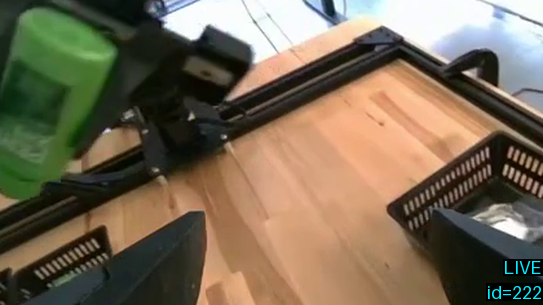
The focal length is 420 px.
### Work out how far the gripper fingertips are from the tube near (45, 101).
14.1 cm

